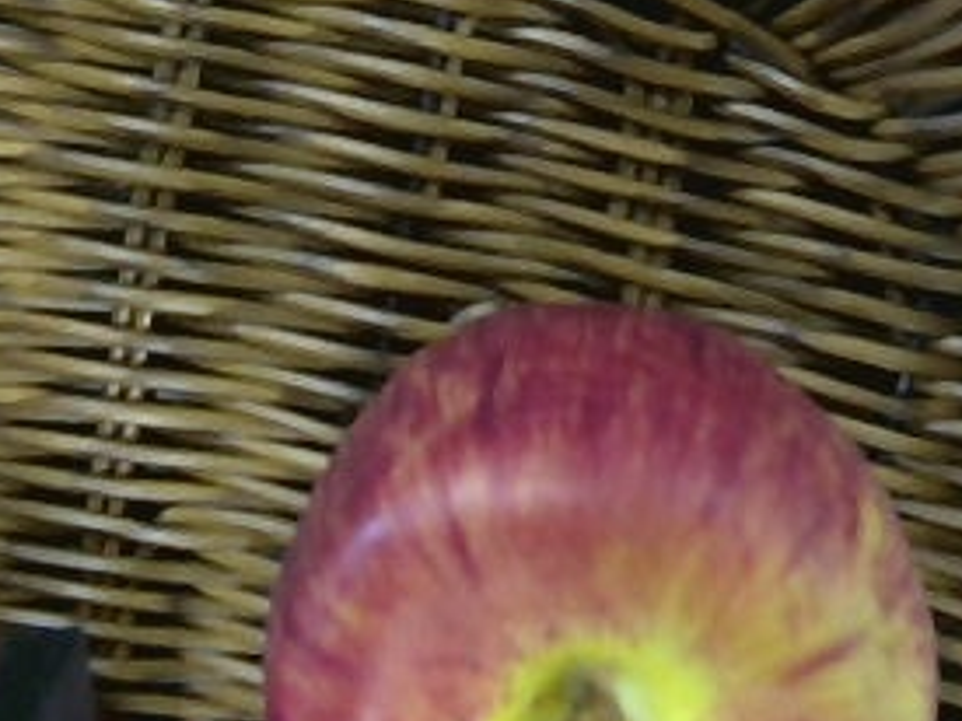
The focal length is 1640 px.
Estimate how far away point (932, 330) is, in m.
0.22
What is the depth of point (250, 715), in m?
0.23
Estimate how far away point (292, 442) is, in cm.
22.5
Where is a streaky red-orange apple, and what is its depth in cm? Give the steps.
Location: (606, 652)
Opposite edges: (271, 644), (932, 644)
Span in pixels = 932 - 271 = 661 px
Physical span ≈ 6.8 cm
Distance = focal length × physical span / span in pixels = 1640 × 6.8 / 661 = 16.9 cm
